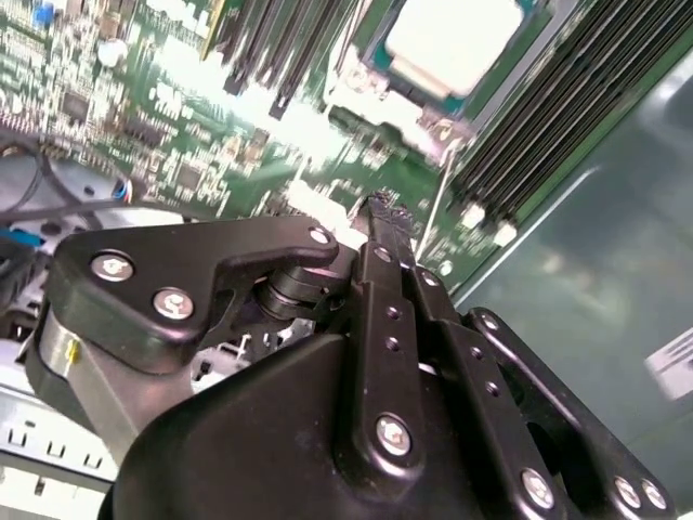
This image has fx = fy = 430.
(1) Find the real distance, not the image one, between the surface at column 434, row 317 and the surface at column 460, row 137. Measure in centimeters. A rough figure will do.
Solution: 12 cm
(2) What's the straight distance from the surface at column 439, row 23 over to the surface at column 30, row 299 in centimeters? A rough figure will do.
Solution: 23 cm
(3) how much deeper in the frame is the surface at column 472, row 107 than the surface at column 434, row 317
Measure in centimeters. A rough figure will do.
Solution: 9 cm
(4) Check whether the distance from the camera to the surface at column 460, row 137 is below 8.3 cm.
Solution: no
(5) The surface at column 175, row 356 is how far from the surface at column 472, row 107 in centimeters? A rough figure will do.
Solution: 17 cm
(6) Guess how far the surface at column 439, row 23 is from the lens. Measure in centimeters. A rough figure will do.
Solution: 17 cm
